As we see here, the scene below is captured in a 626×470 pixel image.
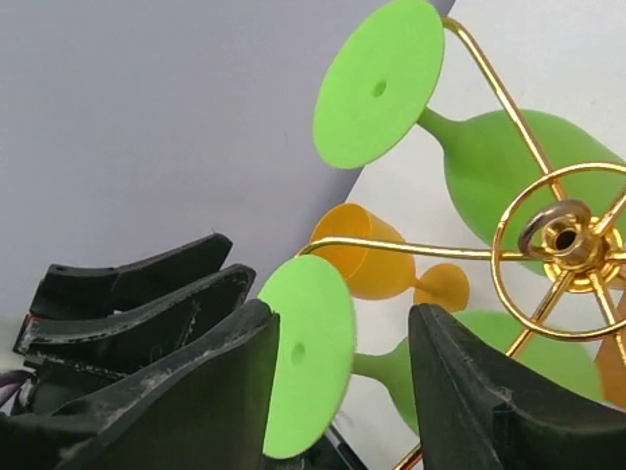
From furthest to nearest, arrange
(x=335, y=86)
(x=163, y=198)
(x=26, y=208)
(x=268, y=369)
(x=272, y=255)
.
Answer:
(x=272, y=255) → (x=163, y=198) → (x=26, y=208) → (x=335, y=86) → (x=268, y=369)

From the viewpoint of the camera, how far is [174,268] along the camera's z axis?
1.217 ft

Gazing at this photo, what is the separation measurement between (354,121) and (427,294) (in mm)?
396

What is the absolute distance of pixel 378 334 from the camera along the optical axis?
0.634m

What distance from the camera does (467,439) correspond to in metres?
0.079

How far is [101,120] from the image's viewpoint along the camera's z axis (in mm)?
604

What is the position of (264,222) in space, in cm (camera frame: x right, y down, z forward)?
(-6.8, -1.7, 75.8)

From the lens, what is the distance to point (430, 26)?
19.9cm

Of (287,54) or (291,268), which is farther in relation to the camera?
(287,54)

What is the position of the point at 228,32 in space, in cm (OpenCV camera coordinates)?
(-9.9, -23.8, 63.6)

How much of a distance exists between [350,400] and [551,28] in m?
0.496

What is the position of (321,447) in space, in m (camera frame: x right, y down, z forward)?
(0.010, 0.252, 0.619)

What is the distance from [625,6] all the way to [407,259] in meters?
0.352

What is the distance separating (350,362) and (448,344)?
2.96 inches

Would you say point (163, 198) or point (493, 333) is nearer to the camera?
point (493, 333)

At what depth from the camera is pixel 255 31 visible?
0.651 meters

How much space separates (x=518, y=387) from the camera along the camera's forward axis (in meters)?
0.081

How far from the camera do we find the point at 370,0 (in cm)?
71.0

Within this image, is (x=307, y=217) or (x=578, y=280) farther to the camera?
(x=307, y=217)

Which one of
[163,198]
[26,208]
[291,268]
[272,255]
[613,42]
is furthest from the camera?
[272,255]

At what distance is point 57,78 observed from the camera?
0.569 metres

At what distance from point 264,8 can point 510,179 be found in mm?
496

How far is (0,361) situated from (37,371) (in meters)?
0.020
